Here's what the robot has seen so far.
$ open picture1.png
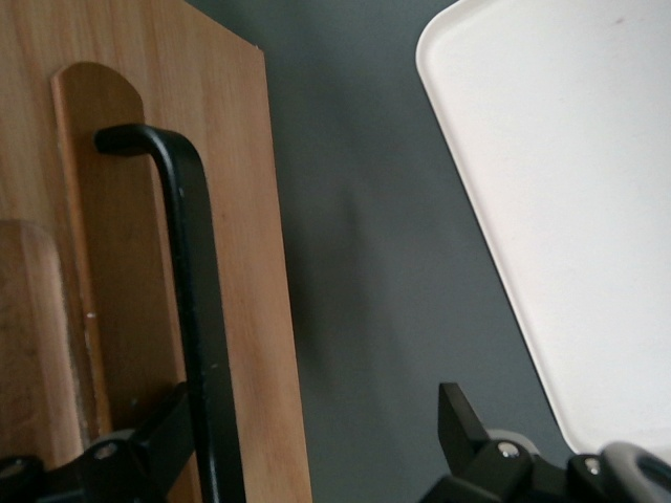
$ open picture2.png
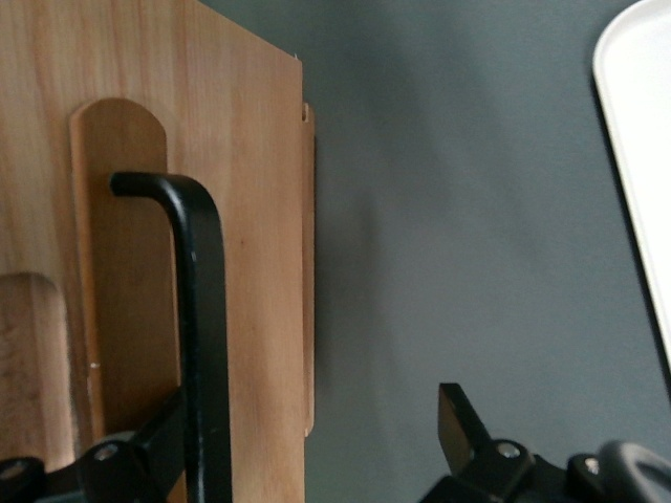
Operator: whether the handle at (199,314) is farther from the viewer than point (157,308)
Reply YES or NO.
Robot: NO
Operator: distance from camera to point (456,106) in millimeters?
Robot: 337 mm
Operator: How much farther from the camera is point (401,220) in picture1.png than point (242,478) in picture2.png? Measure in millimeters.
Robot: 188 mm
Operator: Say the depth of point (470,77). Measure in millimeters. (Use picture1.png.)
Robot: 331 mm
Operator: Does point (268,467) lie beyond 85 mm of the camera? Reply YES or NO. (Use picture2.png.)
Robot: YES
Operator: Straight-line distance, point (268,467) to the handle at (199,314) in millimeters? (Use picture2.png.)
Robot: 129 mm
